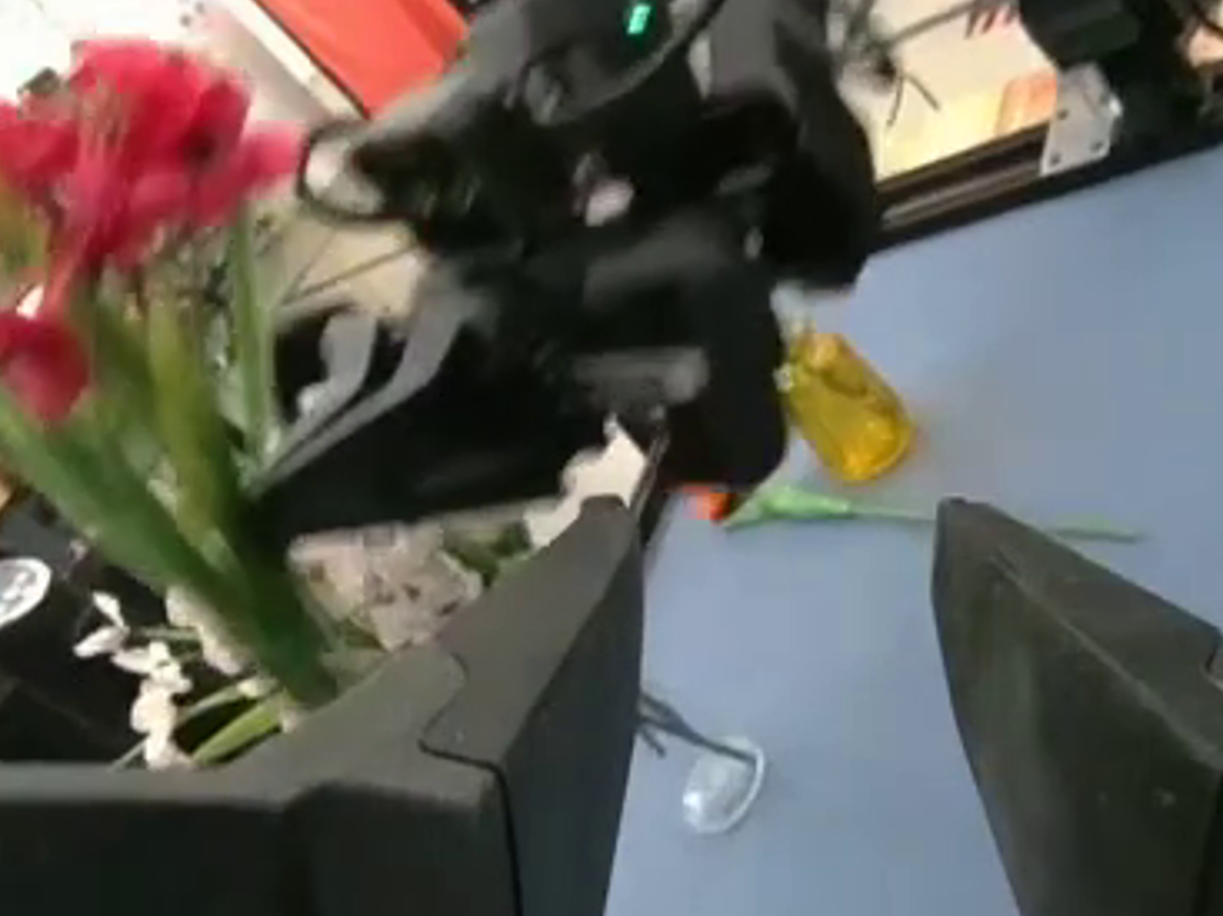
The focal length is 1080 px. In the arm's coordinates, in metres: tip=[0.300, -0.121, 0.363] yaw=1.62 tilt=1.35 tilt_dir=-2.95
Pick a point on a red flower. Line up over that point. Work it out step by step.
Red flower: pixel (11, 344)
Spot straight below the gripper: below the image
Error right in the image ≈ -0.144 m
Error up in the image ≈ 0.096 m
Image right, in the arm's axes = (cos(yaw), sin(yaw)) = (cos(1.62), sin(1.62)) = (-0.049, 0.999)
Image up, in the arm's axes = (-sin(yaw), cos(yaw)) = (-0.999, -0.049)
Move = error right · image right + error up · image up = -0.144 · (-0.049, 0.999) + 0.096 · (-0.999, -0.049) = (-0.089, -0.149) m
New position = tip + move = (0.300, -0.121) + (-0.089, -0.149) = (0.211, -0.270) m
Length of the move = √((-0.089)² + (-0.149)²) = 0.174 m
Already lined up (within 0.02 m)? 0.174 ≥ 0.02, so no
